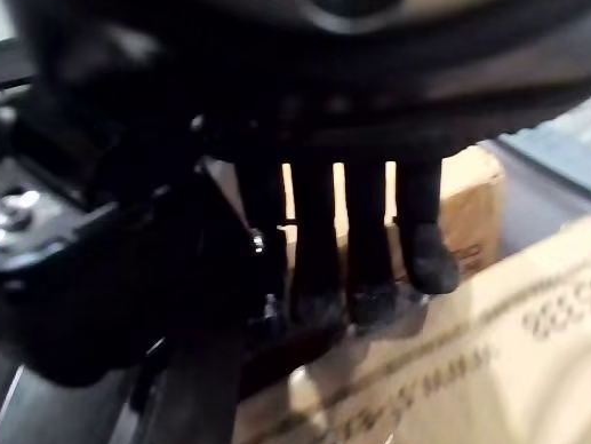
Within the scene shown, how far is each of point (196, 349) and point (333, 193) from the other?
6.1cm

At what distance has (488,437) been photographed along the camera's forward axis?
97 millimetres

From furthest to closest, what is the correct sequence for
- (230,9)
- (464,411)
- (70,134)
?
(464,411), (70,134), (230,9)

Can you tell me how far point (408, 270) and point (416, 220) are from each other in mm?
17

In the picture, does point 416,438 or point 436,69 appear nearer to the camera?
point 436,69

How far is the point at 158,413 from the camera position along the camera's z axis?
0.197 feet

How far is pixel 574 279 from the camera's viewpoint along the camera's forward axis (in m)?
0.120

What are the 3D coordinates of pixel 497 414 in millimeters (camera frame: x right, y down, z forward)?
(62, 59, 98)

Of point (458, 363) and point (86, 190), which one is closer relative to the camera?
point (86, 190)

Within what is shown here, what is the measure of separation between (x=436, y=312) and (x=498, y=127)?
8.1 cm

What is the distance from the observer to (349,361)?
0.118 meters

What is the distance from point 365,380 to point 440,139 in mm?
88

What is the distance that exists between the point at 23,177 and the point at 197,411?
2.27 inches

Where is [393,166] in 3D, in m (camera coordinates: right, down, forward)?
(0.033, -0.018, 0.114)

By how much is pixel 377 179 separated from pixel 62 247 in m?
0.083

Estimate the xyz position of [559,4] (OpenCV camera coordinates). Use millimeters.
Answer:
(33, -27, 42)

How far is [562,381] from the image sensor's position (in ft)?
0.326

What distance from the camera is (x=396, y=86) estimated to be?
50mm

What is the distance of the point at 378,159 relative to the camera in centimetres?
6.8

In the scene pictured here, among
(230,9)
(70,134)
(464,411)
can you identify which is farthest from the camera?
(464,411)

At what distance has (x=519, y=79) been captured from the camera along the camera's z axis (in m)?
0.049

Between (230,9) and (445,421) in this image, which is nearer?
(230,9)

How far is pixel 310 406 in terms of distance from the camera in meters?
0.113
